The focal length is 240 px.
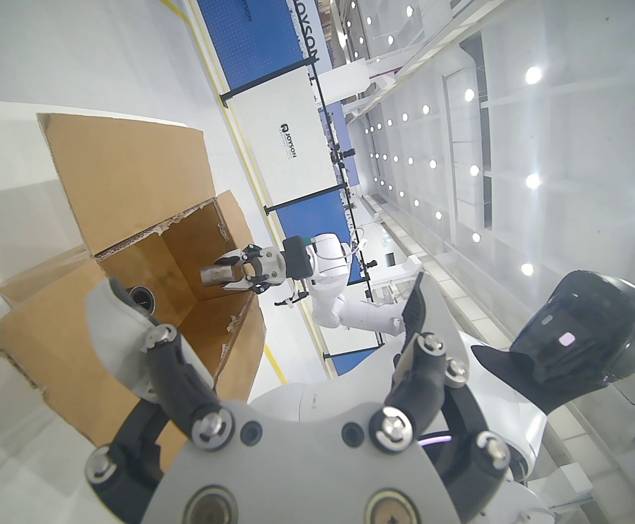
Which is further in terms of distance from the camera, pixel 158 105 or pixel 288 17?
pixel 288 17

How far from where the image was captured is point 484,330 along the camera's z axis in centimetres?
513.9

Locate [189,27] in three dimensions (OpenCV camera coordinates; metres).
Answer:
(-1.161, -2.437, 2.229)

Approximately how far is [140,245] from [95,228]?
0.27 meters

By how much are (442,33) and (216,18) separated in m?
4.31

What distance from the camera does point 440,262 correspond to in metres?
6.70

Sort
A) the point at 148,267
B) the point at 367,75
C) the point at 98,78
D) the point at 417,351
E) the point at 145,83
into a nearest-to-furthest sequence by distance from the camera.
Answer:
the point at 417,351, the point at 148,267, the point at 98,78, the point at 145,83, the point at 367,75

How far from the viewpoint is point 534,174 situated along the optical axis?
12.680 ft

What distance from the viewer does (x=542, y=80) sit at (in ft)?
10.70

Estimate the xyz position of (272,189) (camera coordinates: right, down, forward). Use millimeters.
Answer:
(-406, -1018, 3136)

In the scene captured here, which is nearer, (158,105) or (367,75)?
(158,105)

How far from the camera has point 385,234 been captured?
744.2cm

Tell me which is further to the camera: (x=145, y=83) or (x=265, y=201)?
(x=265, y=201)

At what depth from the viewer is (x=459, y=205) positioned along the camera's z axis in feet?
19.00

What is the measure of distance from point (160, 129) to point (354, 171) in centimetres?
765.3

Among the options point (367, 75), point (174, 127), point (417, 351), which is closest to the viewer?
point (417, 351)

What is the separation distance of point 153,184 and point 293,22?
3107mm

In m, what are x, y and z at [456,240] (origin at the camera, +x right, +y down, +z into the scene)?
(4.045, -0.686, 6.177)

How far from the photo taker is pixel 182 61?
6.542 ft

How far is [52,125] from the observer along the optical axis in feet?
0.53

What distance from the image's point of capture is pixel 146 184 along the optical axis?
0.27 m

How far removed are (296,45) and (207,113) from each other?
1192 millimetres

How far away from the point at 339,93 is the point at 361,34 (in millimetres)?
2069
